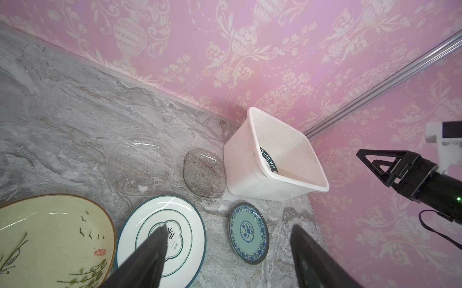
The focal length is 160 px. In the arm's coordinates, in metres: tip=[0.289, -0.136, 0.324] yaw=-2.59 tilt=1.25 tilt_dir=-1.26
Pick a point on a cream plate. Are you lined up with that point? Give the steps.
Cream plate: pixel (58, 233)
Going straight down, the gripper lands at: (122, 273)
Gap right in the image ≈ -0.112 m
Gap up in the image ≈ 0.045 m
Image right, in the arm's axes = (cos(yaw), sin(yaw)) = (cos(-2.59), sin(-2.59)) = (-0.852, -0.524)
Image up, in the arm's axes = (-sin(yaw), cos(yaw)) = (0.524, -0.852)
Move = gap right × image right + gap up × image up = -0.112 × (-0.852, -0.524) + 0.045 × (0.524, -0.852) = (0.119, 0.020) m
Goal = tip + move = (0.289, -0.136) + (0.119, 0.020) = (0.408, -0.116) m
Length of the move = √(0.119² + 0.020²) = 0.121 m
Lined up (within 0.02 m)? 0.121 ≥ 0.02, so no
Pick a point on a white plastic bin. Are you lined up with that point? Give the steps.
White plastic bin: pixel (251, 179)
Going straight down, the gripper lands at: (122, 273)
Gap right in the image ≈ 0.225 m
Gap up in the image ≈ 0.192 m
Image right, in the arm's axes = (cos(yaw), sin(yaw)) = (cos(-2.59), sin(-2.59)) = (-0.852, -0.524)
Image up, in the arm's axes = (-sin(yaw), cos(yaw)) = (0.524, -0.852)
Move = gap right × image right + gap up × image up = 0.225 × (-0.852, -0.524) + 0.192 × (0.524, -0.852) = (-0.091, -0.281) m
Goal = tip + move = (0.289, -0.136) + (-0.091, -0.281) = (0.198, -0.417) m
Length of the move = √((-0.091)² + (-0.281)²) = 0.295 m
Lined up (within 0.02 m)? 0.295 ≥ 0.02, so no
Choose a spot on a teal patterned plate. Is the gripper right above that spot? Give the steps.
Teal patterned plate: pixel (249, 236)
Going straight down, the gripper lands at: (122, 273)
Gap right in the image ≈ 0.302 m
Gap up in the image ≈ 0.089 m
Image right, in the arm's axes = (cos(yaw), sin(yaw)) = (cos(-2.59), sin(-2.59)) = (-0.852, -0.524)
Image up, in the arm's axes = (-sin(yaw), cos(yaw)) = (0.524, -0.852)
Move = gap right × image right + gap up × image up = 0.302 × (-0.852, -0.524) + 0.089 × (0.524, -0.852) = (-0.211, -0.234) m
Goal = tip + move = (0.289, -0.136) + (-0.211, -0.234) = (0.078, -0.370) m
Length of the move = √((-0.211)² + (-0.234)²) = 0.315 m
Lined up (within 0.02 m)? 0.315 ≥ 0.02, so no
